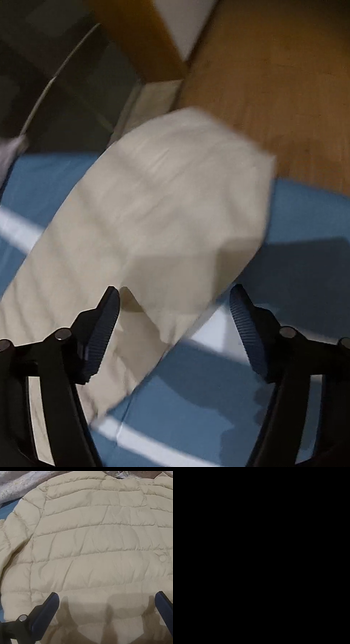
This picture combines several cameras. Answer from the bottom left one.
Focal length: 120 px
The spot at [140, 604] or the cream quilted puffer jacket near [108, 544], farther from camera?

That would be the cream quilted puffer jacket near [108, 544].

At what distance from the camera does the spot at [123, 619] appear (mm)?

About 105 mm.

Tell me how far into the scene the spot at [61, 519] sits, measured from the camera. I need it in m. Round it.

Somewhere near 0.18 m.

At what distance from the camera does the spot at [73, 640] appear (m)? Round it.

That's 0.10 m.

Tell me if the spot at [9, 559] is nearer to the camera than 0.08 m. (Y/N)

N

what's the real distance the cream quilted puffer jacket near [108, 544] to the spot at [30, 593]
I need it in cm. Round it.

roughly 13 cm

